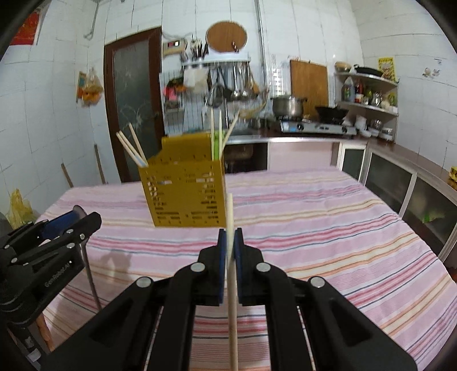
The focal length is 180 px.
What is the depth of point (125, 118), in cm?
142.3
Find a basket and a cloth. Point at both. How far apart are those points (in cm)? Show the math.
Basket: pixel (183, 184), depth ≈ 29.1 cm
Cloth: pixel (318, 222), depth ≈ 30.1 cm
Offset across the image ≈ 25.7 cm
Depth offset = 30.1 − 29.1 = 1.0 cm
Distance = √(offset across the image² + depth offset²) = √(25.7² + 1.0²) = 25.7 cm
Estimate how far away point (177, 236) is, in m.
0.298
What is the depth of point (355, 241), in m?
0.235
